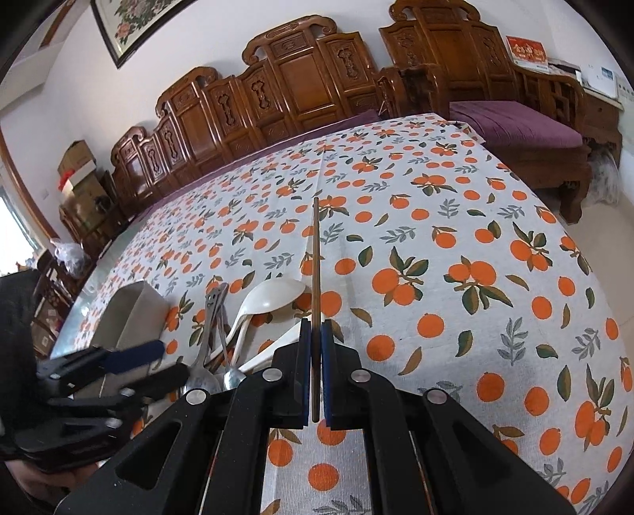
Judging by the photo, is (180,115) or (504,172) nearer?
(504,172)

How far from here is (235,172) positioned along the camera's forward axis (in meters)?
0.636

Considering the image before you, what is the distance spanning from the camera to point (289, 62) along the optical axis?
3.003 feet

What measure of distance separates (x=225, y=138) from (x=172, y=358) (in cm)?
133.0

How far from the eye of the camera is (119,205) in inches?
60.72

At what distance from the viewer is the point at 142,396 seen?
0.327ft

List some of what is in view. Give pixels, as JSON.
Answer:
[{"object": "brown wooden chopstick", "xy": [316, 253]}]

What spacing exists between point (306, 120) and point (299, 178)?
878 mm

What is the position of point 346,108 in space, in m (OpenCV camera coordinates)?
(0.150, -0.784, 1.014)

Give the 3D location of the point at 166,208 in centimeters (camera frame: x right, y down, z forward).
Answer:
(-51.9, -20.5, 71.9)

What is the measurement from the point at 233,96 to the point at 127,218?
140.2 cm

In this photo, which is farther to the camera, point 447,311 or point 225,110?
point 225,110

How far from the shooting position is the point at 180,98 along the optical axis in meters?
1.061

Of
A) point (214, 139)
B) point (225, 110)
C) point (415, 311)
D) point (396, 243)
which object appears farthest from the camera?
point (214, 139)

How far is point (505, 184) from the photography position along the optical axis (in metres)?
0.231

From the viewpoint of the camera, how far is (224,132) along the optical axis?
117.9cm

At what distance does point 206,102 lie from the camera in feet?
3.542

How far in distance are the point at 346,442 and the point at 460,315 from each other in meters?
0.123
